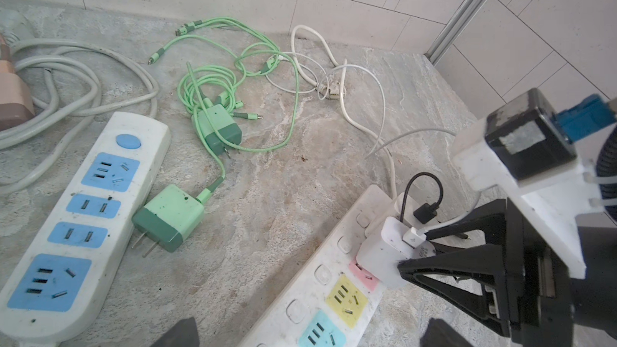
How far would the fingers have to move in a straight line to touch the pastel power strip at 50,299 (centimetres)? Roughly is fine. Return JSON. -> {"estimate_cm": 19}
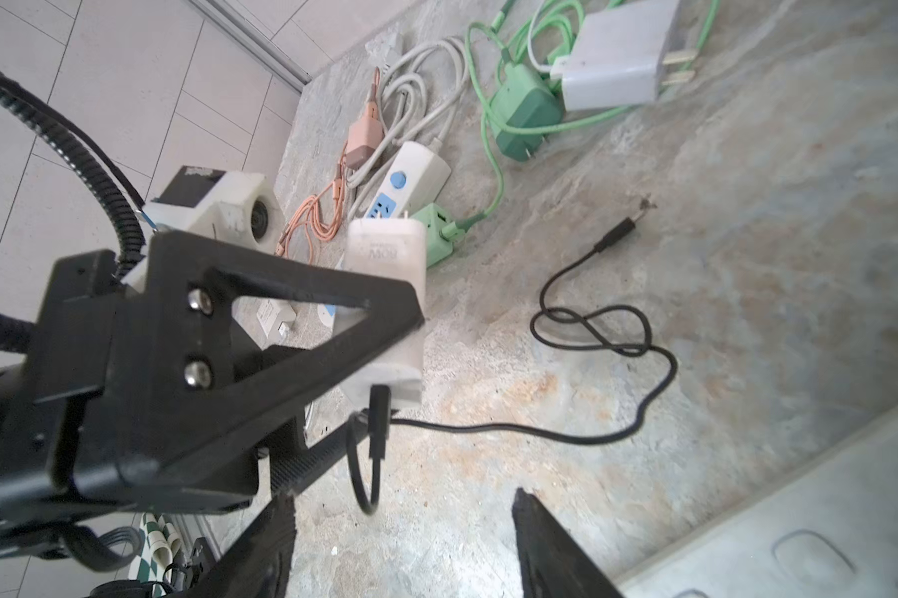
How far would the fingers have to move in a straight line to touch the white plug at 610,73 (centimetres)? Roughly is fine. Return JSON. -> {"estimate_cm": 25}
